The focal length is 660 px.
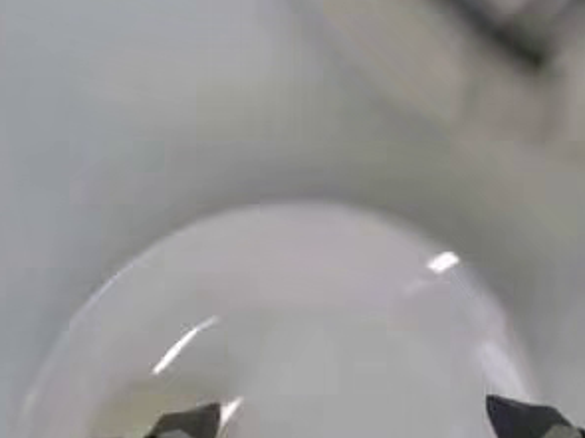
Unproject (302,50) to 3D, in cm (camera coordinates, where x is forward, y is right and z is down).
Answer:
(40.5, 0.7, -10.1)

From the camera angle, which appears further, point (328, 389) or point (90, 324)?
point (328, 389)

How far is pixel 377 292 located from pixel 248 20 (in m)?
0.180

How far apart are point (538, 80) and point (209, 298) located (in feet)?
0.699

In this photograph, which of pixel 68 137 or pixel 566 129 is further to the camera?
pixel 68 137

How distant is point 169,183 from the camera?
0.390 m

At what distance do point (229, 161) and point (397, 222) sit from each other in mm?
107

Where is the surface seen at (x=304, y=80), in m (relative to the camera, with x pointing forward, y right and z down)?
(0.405, 0.008, -0.084)

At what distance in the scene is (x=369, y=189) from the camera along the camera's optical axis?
413 mm

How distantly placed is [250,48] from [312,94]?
0.045m

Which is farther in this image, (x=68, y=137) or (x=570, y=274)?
(x=570, y=274)

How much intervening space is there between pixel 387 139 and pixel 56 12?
8.05 inches

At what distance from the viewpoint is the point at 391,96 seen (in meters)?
0.410

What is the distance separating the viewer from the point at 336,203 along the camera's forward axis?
409 millimetres

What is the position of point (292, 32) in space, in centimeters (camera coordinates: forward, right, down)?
(40.4, 0.1, -11.2)

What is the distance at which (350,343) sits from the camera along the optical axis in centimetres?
40.2

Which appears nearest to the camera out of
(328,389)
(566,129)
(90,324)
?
(566,129)

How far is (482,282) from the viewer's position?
0.428m

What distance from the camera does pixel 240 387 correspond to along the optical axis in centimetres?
39.0

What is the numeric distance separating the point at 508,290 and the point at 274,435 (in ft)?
0.593

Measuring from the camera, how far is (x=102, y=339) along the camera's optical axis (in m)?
0.362

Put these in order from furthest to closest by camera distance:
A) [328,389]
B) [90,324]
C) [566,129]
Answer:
1. [328,389]
2. [90,324]
3. [566,129]

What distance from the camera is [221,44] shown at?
1.300 ft
